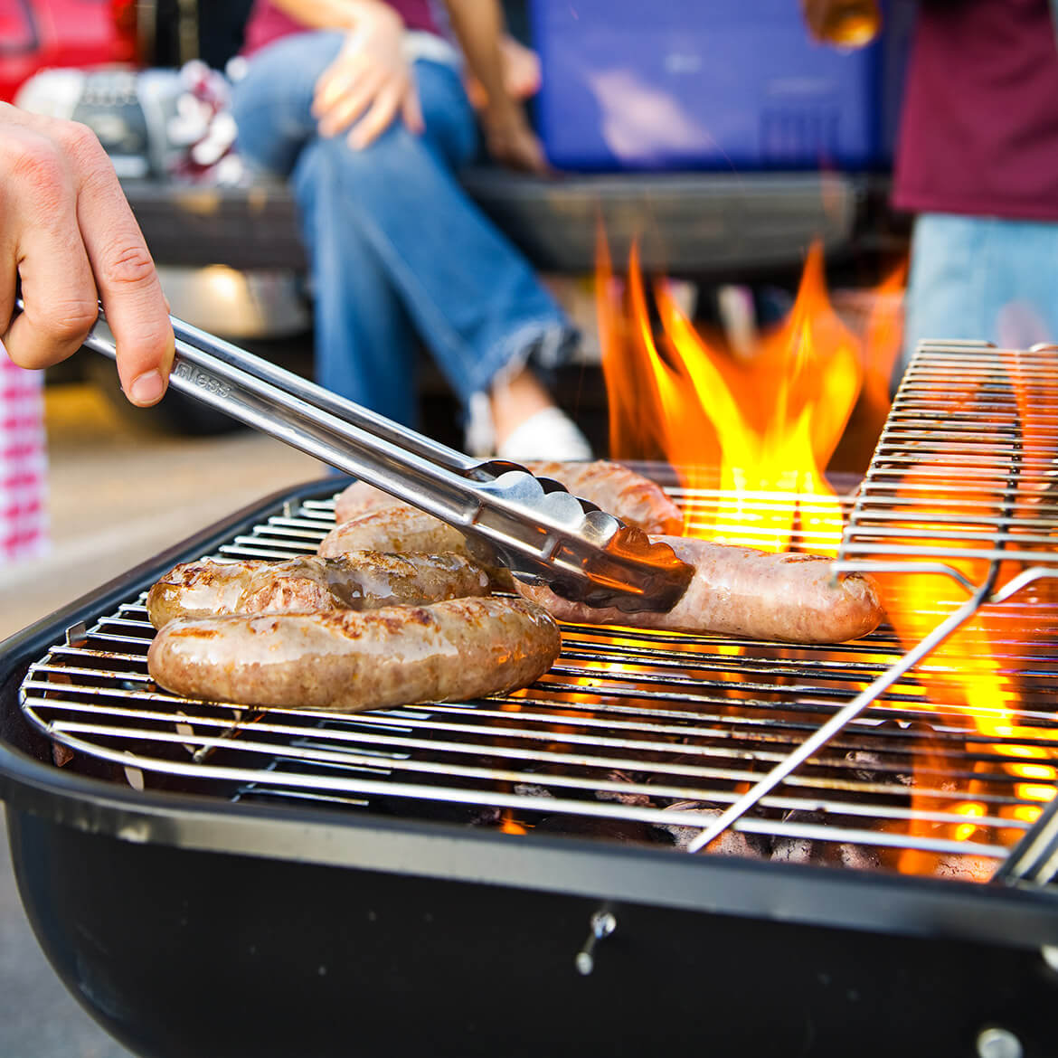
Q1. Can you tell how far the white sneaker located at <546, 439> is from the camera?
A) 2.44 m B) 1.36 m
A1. A) 2.44 m

